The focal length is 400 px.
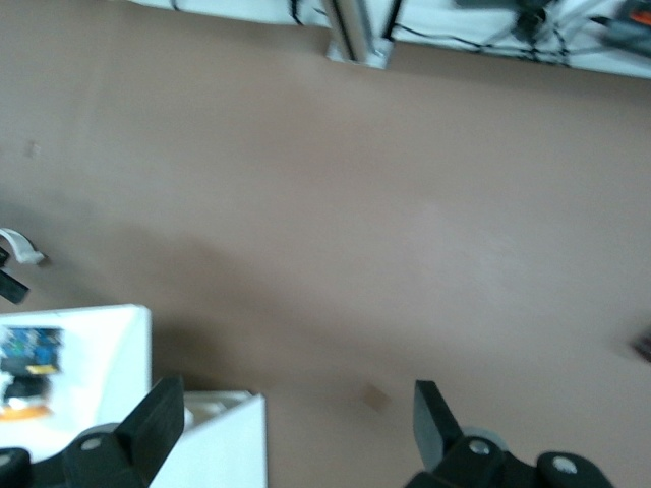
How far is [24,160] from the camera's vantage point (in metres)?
0.68

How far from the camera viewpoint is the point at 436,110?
1.668 ft

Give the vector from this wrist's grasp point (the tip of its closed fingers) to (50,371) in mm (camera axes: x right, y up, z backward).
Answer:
(-236, -52, -183)

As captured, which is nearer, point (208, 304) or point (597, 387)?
point (597, 387)

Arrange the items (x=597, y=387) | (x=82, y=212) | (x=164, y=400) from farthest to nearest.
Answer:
(x=82, y=212) → (x=597, y=387) → (x=164, y=400)

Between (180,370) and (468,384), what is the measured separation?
38.6 cm

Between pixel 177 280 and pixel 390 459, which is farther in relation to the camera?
pixel 177 280

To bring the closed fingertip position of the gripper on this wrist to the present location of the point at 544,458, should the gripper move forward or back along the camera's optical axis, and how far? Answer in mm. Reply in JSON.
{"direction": "back", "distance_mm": 64}

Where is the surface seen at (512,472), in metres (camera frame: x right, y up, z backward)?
(0.048, -0.059, -0.101)

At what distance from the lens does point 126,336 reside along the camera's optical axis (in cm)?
33.8

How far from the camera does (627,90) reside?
0.46 metres

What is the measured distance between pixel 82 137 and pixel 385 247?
53.6cm

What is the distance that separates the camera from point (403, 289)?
0.49 metres

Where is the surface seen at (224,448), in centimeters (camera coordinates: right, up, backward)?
(-10.8, -21.2, -40.7)

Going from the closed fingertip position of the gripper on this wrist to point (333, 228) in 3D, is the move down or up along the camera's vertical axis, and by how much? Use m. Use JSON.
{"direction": "up", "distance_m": 0.083}

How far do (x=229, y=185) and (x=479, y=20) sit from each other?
40.2 centimetres

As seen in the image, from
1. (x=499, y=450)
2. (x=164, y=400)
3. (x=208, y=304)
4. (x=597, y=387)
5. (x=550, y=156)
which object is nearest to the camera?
(x=499, y=450)

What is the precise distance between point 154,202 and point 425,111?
41.8cm

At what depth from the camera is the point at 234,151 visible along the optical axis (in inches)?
22.66

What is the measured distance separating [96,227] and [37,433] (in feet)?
1.14

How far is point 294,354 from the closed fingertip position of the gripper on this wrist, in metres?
0.36

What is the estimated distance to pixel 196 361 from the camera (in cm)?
55.1

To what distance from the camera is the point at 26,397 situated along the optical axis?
0.34 meters

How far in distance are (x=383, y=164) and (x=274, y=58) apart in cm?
23.6

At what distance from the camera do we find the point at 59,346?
13.95 inches

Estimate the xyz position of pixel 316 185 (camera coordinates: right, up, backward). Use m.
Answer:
(-0.015, 0.082, -0.537)

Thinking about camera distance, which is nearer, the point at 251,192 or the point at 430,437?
the point at 430,437
